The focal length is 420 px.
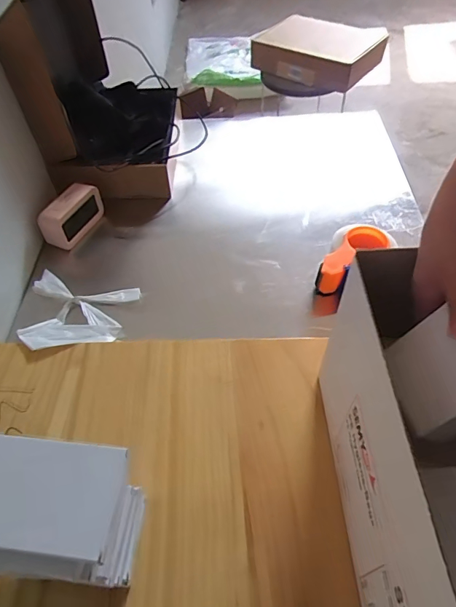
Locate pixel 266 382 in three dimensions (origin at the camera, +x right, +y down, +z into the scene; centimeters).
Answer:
(5.5, 11.2, 58.8)

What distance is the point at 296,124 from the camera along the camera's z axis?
4.197 ft

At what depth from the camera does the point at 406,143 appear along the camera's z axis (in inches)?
77.08

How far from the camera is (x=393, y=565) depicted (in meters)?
0.336

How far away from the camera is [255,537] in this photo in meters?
0.485

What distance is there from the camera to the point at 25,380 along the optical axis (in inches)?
24.01

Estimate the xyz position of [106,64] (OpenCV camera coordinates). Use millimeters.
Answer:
(-329, -649, 1126)

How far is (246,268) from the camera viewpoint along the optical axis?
0.815 meters

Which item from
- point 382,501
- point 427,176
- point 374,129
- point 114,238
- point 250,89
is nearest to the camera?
point 382,501

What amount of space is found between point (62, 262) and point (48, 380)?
350 millimetres

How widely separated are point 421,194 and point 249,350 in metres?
1.420

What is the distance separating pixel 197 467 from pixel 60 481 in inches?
8.37

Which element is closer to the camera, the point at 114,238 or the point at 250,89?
the point at 114,238

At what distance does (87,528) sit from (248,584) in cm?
22.6

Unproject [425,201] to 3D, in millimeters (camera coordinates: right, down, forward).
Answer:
(802, -415, 1696)

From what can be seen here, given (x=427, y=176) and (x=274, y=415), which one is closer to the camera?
(x=274, y=415)

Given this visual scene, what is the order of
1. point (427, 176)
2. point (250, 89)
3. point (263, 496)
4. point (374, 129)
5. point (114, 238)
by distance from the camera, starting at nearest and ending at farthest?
point (263, 496)
point (114, 238)
point (374, 129)
point (427, 176)
point (250, 89)

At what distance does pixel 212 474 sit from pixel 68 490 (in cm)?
21.9

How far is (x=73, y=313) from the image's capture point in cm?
75.7

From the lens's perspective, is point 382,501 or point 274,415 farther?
point 274,415

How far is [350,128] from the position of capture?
1.235 meters

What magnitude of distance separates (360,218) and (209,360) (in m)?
0.511

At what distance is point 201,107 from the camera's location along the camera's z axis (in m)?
1.477
